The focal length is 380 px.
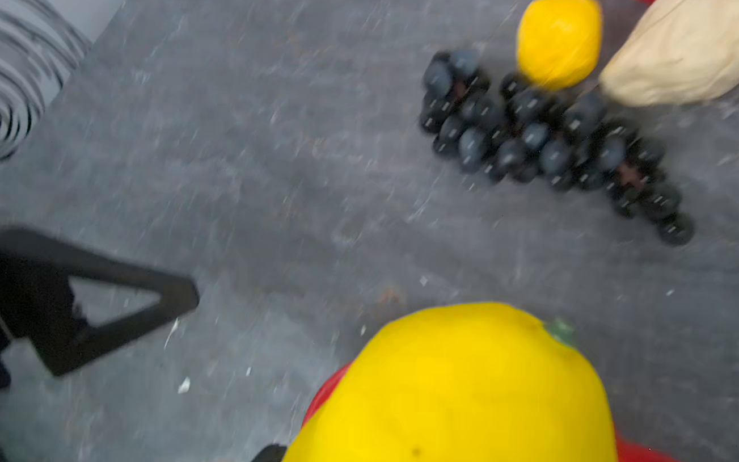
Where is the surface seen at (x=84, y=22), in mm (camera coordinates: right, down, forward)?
(-354, -245, 548)

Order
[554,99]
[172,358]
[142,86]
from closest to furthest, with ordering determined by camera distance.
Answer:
[554,99] < [172,358] < [142,86]

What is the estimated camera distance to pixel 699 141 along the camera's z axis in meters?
0.216

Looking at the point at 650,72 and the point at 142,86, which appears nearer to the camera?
the point at 650,72

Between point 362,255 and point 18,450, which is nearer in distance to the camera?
point 362,255

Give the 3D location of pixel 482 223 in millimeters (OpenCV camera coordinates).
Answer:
(80, -4, 256)

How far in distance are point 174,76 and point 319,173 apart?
218mm

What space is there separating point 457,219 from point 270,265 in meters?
0.152

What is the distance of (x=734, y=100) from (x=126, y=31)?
0.591m

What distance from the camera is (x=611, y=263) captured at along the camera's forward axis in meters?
0.217

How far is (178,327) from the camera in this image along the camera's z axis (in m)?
0.330

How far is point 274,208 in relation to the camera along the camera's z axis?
1.082ft

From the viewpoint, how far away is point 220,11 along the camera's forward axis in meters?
0.437

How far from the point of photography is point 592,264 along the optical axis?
0.723 ft

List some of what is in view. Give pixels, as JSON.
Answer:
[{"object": "yellow lemon", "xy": [444, 451]}]

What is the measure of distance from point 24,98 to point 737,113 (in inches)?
28.84

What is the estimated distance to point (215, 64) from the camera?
1.357ft

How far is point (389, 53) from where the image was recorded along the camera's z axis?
334 mm
